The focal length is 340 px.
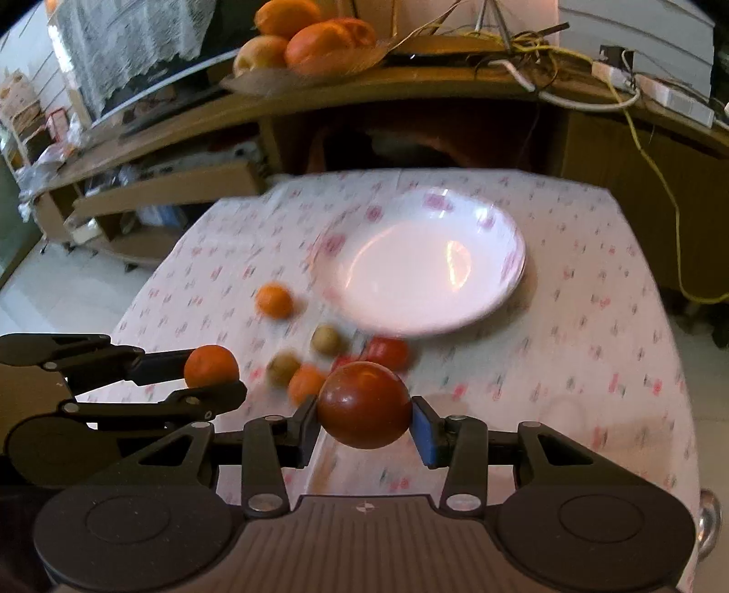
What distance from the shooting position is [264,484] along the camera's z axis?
0.062m

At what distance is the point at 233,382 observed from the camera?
0.176m

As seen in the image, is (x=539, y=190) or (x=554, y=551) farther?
(x=539, y=190)

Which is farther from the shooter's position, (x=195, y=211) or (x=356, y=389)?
(x=195, y=211)

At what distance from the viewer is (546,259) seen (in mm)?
280

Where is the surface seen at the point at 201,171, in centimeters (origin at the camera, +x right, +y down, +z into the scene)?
(-25.7, -23.1, 44.2)

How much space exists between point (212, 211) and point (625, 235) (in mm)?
549

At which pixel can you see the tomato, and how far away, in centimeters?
(365, 405), 12.2 centimeters

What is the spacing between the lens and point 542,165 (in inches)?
17.84

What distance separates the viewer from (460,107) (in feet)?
1.428

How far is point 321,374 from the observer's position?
0.749 ft

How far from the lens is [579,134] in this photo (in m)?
0.309

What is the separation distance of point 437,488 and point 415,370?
87mm

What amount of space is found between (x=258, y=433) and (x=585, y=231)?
356mm

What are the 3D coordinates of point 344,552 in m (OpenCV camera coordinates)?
(-0.004, 0.036, 0.044)

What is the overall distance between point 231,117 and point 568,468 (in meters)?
0.492

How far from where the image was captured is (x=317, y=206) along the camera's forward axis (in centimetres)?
40.0

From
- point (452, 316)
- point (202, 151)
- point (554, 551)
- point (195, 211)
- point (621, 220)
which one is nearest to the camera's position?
point (554, 551)
